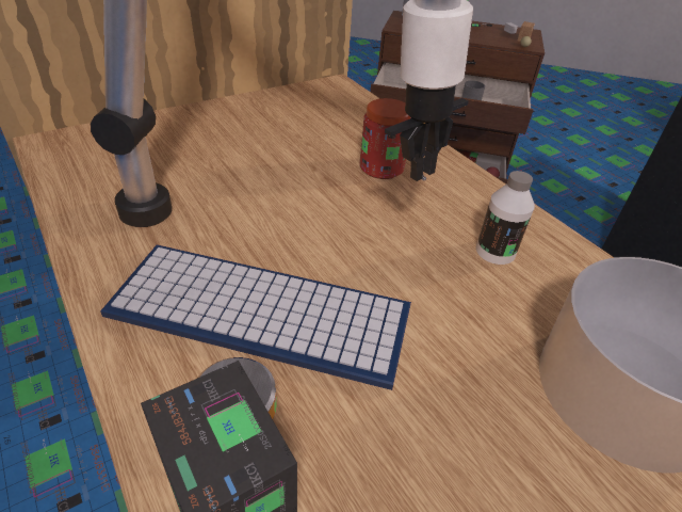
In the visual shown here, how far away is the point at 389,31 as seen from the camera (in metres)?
2.212

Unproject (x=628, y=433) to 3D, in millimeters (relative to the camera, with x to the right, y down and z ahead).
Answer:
(276, 170, 487)

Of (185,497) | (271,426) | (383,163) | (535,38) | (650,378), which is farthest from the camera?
(535,38)

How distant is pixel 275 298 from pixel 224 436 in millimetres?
314

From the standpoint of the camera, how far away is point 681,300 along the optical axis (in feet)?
1.925

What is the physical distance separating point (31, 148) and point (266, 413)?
0.795 m

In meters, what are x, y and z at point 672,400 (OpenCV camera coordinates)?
(0.287, 0.125, 0.438)

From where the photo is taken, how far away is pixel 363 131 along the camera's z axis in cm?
84.9

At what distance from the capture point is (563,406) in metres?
0.541

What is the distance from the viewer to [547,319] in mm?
656

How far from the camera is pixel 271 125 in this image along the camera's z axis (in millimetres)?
1006

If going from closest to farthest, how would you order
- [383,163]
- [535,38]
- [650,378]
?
1. [650,378]
2. [383,163]
3. [535,38]

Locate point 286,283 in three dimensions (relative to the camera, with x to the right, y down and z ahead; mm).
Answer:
(-71, 35, 656)

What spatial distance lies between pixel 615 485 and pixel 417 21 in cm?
49.6

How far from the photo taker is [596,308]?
0.629 metres

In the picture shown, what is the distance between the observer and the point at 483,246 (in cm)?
73.1

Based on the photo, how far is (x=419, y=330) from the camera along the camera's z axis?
24.81 inches

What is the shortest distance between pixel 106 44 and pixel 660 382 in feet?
2.468

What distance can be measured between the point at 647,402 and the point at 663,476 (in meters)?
0.113

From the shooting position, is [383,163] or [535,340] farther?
[383,163]

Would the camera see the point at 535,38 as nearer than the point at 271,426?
No

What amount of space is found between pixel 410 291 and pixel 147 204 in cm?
39.6

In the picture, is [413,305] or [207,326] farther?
[413,305]
